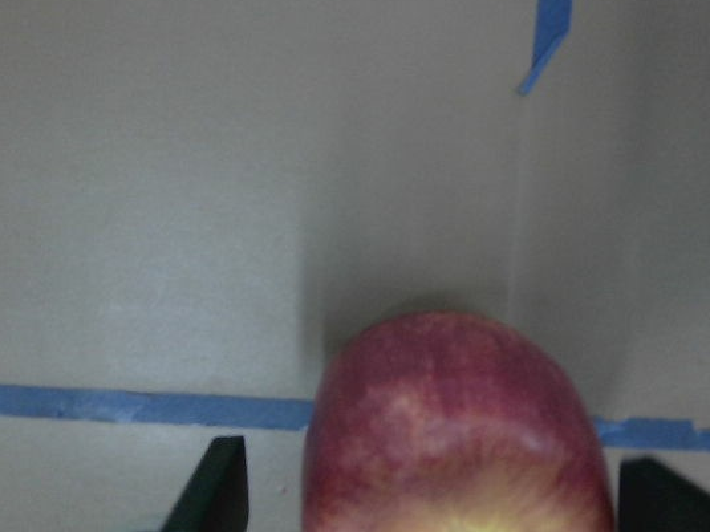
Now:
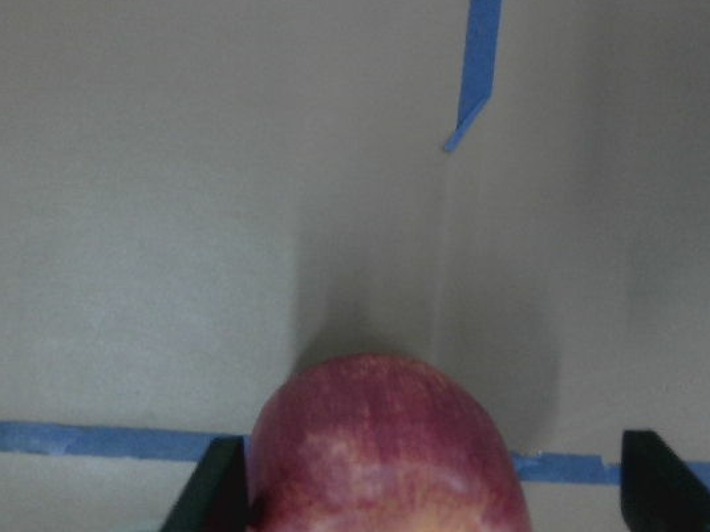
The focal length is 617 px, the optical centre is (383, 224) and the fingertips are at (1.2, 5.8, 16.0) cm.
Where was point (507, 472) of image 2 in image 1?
[585, 431]
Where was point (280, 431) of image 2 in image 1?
[341, 387]
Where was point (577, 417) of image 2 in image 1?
[666, 378]
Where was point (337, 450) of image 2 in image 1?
[399, 404]
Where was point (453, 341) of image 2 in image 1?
[529, 297]
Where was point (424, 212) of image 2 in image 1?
[498, 161]
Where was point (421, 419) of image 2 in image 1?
[489, 373]
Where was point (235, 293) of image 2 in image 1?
[300, 253]
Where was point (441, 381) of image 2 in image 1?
[512, 336]
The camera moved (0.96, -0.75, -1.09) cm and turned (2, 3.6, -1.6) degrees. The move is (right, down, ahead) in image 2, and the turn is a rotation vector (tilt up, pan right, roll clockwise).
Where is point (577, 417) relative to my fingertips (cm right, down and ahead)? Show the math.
In image 1: (666, 378)
Lens distortion: small
With the camera's turn undone = (666, 378) rotated by (-2, -3.6, 1.6) degrees = (618, 404)
Disparity in x = 618 - 577 = 41 px
Pixels from centre = 618 - 383 = 235 px
Depth = (focal length * move right - pixels from centre * move ahead) / disparity = (617 * 0.96 - 235 * (-1.09)) / 41 = (592.32 - (-256.15)) / 41 = 848.47 / 41 = 20.7 cm
Right of the camera = (x - centre x) * depth / focal length = (577 - 383) * 20.7 / 617 = 6.5 cm
Down from the camera = (y - centre y) * depth / focal length = (417 - 224) * 20.7 / 617 = 6.5 cm
Offset = (right, down, depth) - fingertips = (6.5, 6.5, 20.7) - (1.2, 5.8, 16.0) = (5.3, 0.7, 4.7) cm
Between the fingers? no
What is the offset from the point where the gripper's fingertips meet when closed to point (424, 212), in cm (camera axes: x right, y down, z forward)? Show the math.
In image 1: (498, 161)
Lens distortion: small
With the camera's turn undone = (498, 161) rotated by (-2, -3.6, 1.6) degrees = (459, 186)
Disparity in x = 459 - 424 = 35 px
Pixels from centre = 459 - 383 = 76 px
Depth = (focal length * move right - pixels from centre * move ahead) / disparity = (617 * 0.96 - 76 * (-1.09)) / 35 = (592.32 - (-82.84)) / 35 = 675.16 / 35 = 19.3 cm
Right of the camera = (x - centre x) * depth / focal length = (424 - 383) * 19.3 / 617 = 1.3 cm
Down from the camera = (y - centre y) * depth / focal length = (212 - 224) * 19.3 / 617 = -0.4 cm
Offset = (right, down, depth) - fingertips = (1.3, -0.4, 19.3) - (1.2, 5.8, 16.0) = (0.1, -6.2, 3.3) cm
Between the fingers? no
